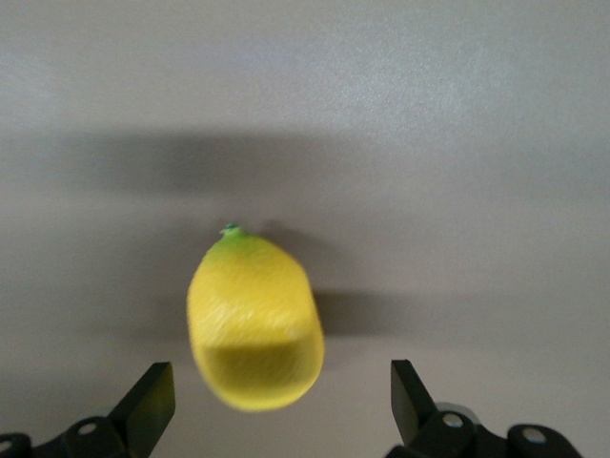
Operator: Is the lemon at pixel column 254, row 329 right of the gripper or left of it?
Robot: Going by the photo, left.
